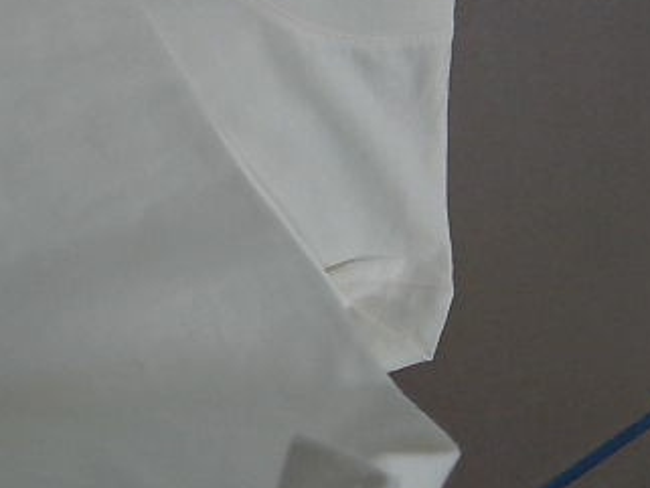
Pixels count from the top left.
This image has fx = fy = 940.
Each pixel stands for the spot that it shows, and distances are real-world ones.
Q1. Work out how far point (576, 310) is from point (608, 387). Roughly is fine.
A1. approximately 6 cm

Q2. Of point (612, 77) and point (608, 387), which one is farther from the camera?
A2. point (608, 387)

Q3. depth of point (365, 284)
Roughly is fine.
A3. approximately 40 cm

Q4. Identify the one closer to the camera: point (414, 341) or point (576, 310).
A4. point (414, 341)

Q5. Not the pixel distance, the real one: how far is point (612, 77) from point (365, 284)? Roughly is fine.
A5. approximately 15 cm

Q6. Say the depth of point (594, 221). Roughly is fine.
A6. approximately 46 cm

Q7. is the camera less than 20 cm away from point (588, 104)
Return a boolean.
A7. false

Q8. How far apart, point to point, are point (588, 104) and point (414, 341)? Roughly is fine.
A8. approximately 14 cm

